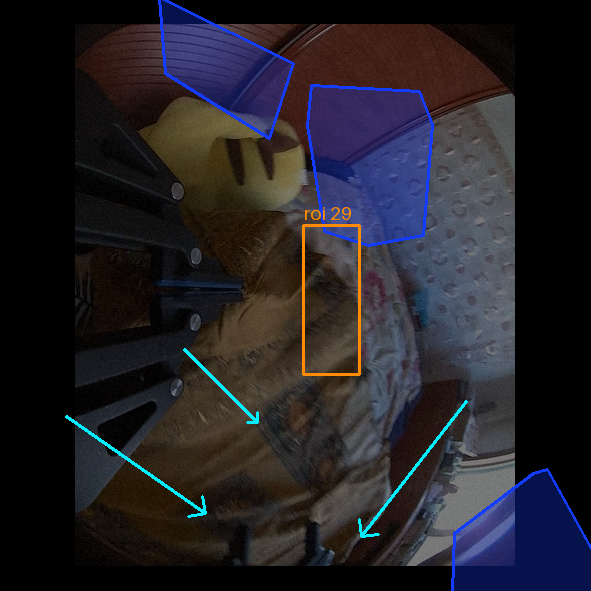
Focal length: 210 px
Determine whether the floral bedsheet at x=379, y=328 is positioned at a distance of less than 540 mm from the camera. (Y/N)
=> N
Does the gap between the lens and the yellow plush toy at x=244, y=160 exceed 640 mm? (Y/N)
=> N
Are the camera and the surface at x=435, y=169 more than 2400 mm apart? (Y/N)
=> N
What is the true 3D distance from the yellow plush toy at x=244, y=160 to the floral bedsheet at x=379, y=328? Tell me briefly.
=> Somewhere around 849 mm.
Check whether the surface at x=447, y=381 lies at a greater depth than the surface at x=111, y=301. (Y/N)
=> Y
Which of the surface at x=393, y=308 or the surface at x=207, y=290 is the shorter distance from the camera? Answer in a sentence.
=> The surface at x=207, y=290 is the nearer one.
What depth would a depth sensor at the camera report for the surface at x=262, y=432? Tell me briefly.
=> About 157 mm from the camera.
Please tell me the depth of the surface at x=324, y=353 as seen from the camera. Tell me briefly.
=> Depth: 201 mm.
